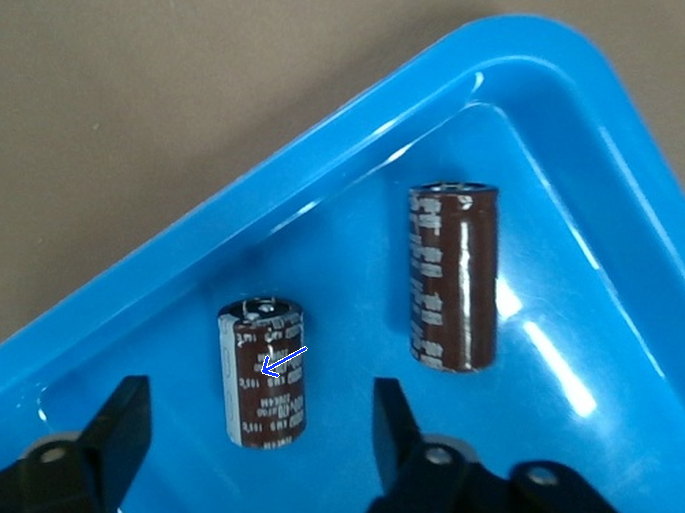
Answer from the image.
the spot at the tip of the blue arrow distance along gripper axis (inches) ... 0.5
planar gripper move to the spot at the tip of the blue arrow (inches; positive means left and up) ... [0.0, 0.4]
